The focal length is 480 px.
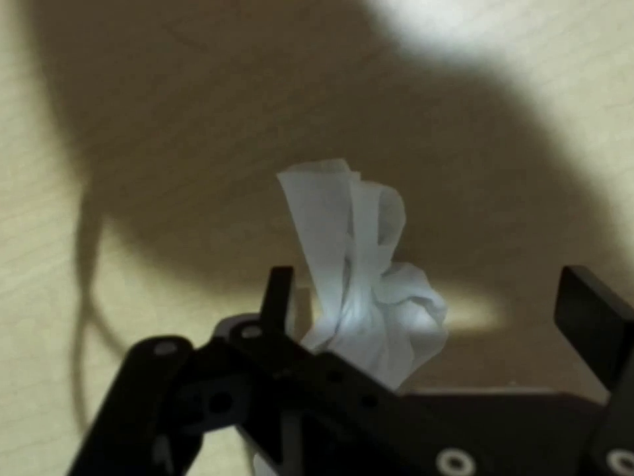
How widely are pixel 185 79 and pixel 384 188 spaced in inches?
3.81

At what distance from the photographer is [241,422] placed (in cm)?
11.7

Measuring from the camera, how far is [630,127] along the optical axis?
18.6 centimetres

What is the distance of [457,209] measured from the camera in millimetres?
195

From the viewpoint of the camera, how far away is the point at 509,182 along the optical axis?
19.2 centimetres

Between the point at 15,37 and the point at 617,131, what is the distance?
0.257 meters

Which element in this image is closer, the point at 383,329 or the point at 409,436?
the point at 409,436

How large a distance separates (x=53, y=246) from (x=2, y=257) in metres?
0.025

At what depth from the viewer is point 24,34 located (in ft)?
0.718

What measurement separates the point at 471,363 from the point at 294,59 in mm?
145

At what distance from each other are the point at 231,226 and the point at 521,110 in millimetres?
128

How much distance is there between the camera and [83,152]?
21.7 centimetres

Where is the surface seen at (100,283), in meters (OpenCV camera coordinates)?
(-0.094, 0.020, 0.216)

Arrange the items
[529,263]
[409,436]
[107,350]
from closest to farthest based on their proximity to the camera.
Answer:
[409,436] < [529,263] < [107,350]

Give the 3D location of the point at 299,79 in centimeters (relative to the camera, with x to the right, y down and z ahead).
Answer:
(-0.7, -6.6, 20.3)

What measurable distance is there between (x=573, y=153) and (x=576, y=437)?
13.9 centimetres

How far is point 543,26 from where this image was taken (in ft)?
0.621

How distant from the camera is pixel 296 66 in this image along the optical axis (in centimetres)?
20.3

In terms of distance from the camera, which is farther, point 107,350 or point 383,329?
point 107,350

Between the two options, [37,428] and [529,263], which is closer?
[529,263]

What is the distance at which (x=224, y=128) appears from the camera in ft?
0.682

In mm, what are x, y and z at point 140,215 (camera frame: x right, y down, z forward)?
(-76, -10, 214)

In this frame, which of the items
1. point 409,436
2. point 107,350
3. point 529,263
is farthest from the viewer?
point 107,350
